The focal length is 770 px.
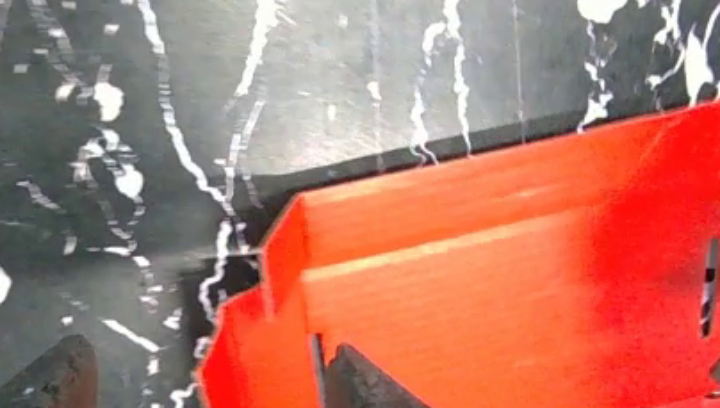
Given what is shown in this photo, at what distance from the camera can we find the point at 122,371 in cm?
21.1

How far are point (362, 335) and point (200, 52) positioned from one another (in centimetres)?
9.2

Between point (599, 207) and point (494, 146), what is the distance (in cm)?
3.8

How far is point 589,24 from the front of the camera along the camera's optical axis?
0.22m

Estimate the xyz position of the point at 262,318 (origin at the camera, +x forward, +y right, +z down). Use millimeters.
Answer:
(210, -27, 31)

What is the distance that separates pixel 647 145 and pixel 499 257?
0.05 meters

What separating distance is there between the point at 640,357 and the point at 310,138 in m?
0.13

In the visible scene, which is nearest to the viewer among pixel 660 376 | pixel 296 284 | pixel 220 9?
pixel 220 9

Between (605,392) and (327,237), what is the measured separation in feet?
0.36

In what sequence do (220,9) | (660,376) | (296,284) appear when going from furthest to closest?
1. (660,376)
2. (296,284)
3. (220,9)

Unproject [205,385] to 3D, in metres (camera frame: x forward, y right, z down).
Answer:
(0.202, -0.042, 0.049)

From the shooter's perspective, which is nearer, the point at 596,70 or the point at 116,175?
the point at 116,175

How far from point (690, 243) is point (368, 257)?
99 mm

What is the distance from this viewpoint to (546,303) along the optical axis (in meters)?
0.24

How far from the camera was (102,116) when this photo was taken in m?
0.19

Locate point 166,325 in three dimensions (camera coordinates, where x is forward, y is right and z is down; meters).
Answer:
(0.211, -0.055, 0.034)

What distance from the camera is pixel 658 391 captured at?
0.863ft

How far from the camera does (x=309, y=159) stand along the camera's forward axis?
0.21m

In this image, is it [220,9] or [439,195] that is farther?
[439,195]

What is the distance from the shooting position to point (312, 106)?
20.6 centimetres

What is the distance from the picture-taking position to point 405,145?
0.711ft

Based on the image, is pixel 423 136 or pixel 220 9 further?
pixel 423 136

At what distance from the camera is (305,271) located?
0.22 metres
